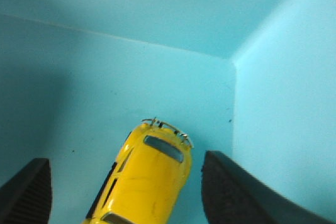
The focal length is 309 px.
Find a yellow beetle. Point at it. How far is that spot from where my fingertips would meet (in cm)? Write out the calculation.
Where the fingertips would meet: at (133, 184), depth ≈ 11.6 cm
Yellow beetle: at (144, 192), depth ≈ 18.5 cm
Ahead = object depth - fingertip depth = 18.5 - 11.6 = 6.9 cm
Right of the fingertips ≈ 0.6 cm
Down from the fingertips ≈ 2.4 cm
Straight-line distance = √(ahead² + right² + down²) = √(6.9² + 0.6² + 2.4²) = 7.3 cm
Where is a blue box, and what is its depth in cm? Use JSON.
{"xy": [79, 71], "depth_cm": 23.8}
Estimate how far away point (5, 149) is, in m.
0.213
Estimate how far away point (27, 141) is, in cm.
21.7
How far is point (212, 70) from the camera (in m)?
0.252
